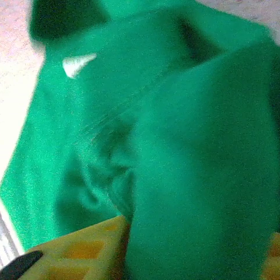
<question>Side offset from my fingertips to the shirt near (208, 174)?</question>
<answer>1.0 centimetres to the right.</answer>
